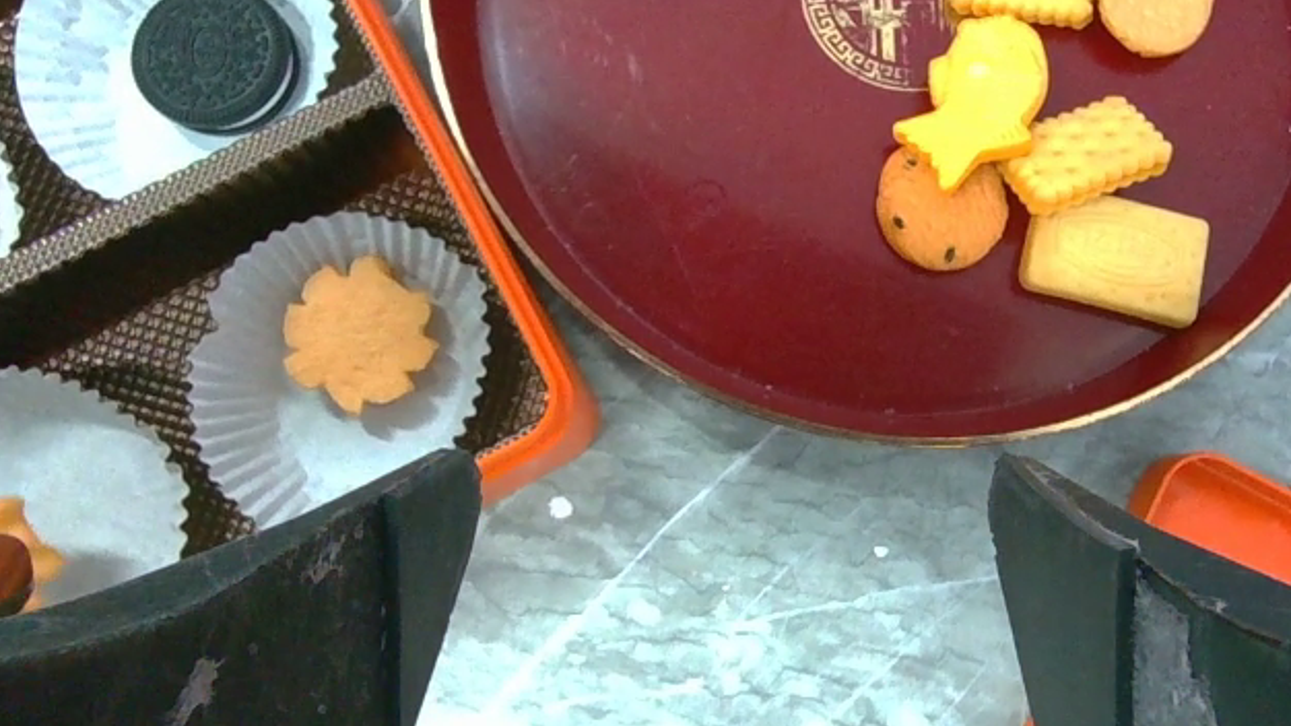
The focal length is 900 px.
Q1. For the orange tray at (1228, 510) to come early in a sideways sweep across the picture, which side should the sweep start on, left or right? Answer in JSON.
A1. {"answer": "right"}

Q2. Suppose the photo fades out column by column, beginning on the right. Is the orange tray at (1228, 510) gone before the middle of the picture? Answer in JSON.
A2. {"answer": "yes"}

